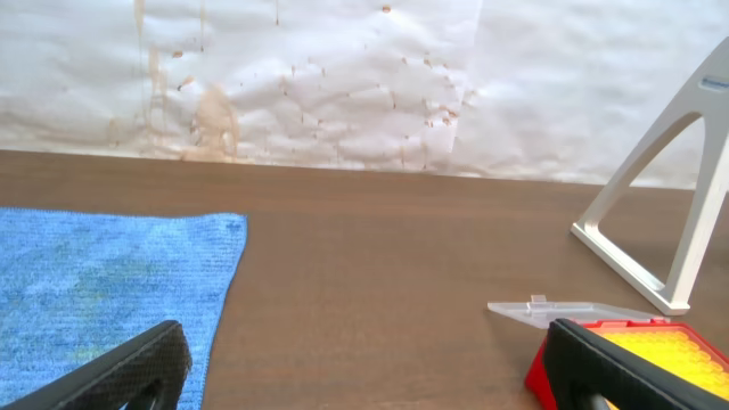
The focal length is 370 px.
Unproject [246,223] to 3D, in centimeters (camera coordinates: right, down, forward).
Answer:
(-13.2, 2.1, 44.5)

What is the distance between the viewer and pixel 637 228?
22.13 inches

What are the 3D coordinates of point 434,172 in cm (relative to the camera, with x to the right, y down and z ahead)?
(13.8, -6.0, 65.4)

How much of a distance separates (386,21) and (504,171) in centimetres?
33.4

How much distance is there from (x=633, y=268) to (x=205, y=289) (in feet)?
1.57

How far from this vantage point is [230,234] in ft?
1.38

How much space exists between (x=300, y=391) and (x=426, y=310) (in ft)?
0.47

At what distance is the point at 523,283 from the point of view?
410mm

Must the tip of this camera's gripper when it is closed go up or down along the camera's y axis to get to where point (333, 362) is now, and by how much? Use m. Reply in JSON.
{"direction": "down", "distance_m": 0.088}

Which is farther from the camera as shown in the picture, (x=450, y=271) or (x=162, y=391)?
(x=450, y=271)

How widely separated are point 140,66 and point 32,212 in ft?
0.78

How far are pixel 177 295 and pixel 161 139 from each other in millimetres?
330

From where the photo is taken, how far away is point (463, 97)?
603 mm

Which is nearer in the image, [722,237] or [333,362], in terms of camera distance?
[333,362]

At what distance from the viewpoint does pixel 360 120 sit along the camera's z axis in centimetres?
59.6

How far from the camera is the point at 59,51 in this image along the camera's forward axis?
0.50 metres

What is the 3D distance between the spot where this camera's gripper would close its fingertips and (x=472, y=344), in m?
0.26

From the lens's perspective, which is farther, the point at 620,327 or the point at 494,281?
the point at 494,281

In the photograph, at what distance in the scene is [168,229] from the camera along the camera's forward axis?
1.354 feet

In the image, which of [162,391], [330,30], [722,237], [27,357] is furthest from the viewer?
[722,237]

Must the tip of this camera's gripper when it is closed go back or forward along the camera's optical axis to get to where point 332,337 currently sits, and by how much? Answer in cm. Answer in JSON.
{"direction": "forward", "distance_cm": 21.6}

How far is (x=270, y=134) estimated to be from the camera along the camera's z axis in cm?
58.8

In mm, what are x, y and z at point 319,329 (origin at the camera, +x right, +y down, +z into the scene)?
(-32, 106, 318)

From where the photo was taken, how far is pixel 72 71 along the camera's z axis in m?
0.51

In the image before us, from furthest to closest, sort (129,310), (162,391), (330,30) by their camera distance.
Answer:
(330,30) > (129,310) > (162,391)

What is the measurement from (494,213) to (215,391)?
436mm

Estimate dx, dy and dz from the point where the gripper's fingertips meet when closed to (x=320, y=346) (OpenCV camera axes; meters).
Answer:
(-0.030, 0.080, 0.207)
